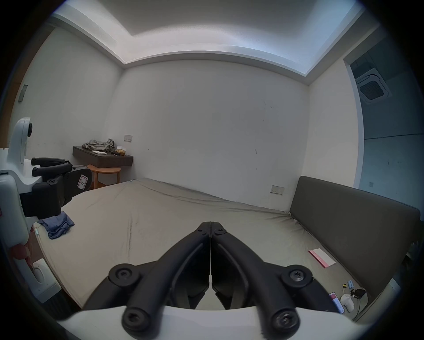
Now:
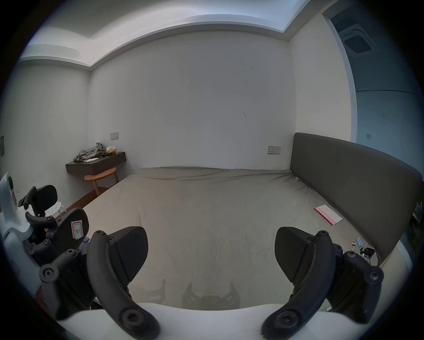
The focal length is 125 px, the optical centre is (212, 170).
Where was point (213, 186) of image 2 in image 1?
[212, 213]
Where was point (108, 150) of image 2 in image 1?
[118, 149]
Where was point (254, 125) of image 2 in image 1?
[263, 162]
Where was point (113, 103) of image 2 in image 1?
[136, 107]
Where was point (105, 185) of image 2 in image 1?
[104, 181]
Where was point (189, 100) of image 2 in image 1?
[207, 125]
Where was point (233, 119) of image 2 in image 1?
[244, 153]
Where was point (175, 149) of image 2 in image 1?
[182, 169]
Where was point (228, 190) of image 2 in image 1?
[225, 220]
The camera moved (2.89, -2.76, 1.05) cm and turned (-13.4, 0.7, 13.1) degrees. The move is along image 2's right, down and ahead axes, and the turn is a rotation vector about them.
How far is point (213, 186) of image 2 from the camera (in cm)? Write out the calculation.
In image 1: (212, 213)
Lens distortion: small
Without the rotation = (212, 213) rotated by (13.4, -0.7, -13.1) degrees = (217, 182)
Parallax in x = 217 - 213 = 4 px, too small to triangulate
Depth ≈ 107.4 cm
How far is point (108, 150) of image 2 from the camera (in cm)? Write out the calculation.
In image 1: (118, 149)
Lens distortion: too large to triangulate
Depth ≈ 131.0 cm
